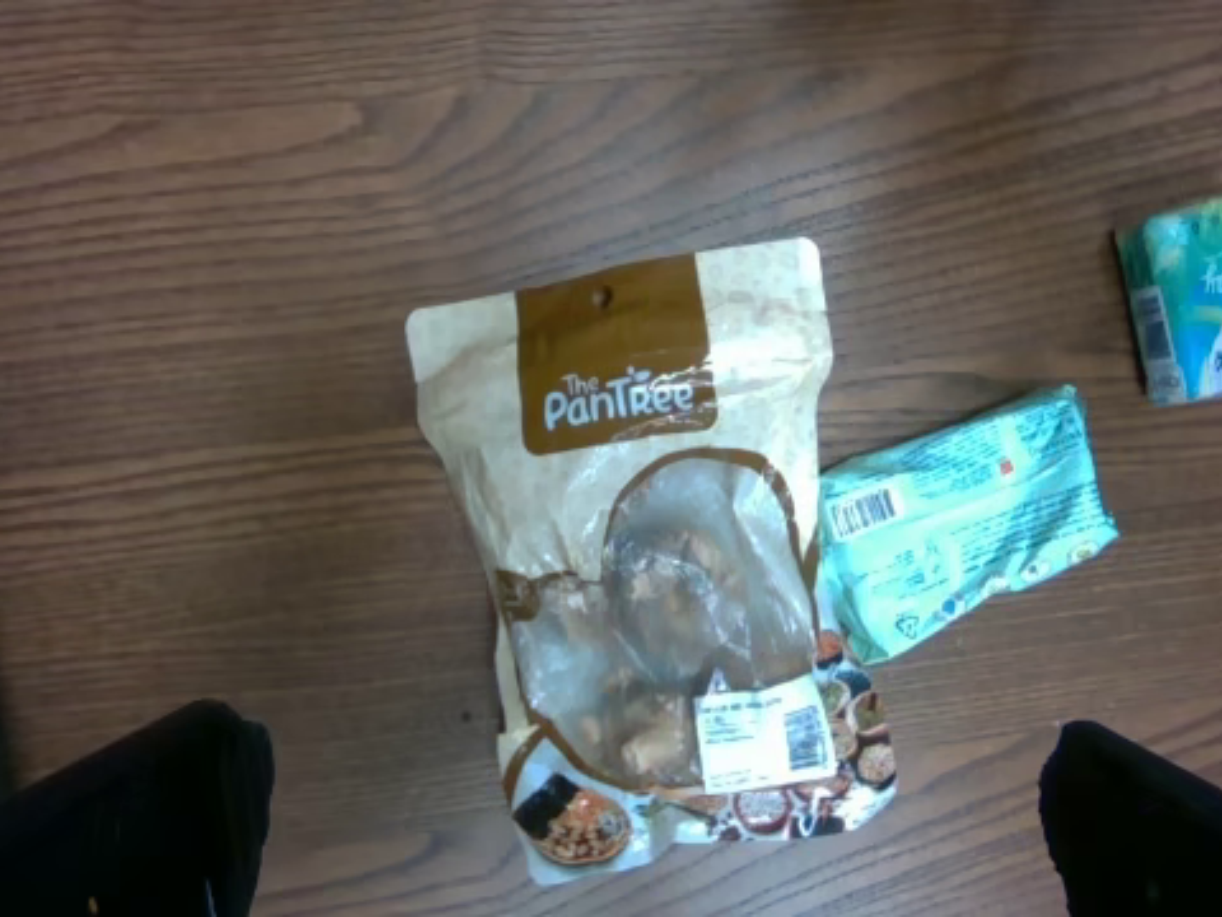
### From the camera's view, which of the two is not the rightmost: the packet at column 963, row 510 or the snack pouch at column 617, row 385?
the snack pouch

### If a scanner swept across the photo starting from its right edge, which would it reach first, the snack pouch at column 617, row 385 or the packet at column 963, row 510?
the packet

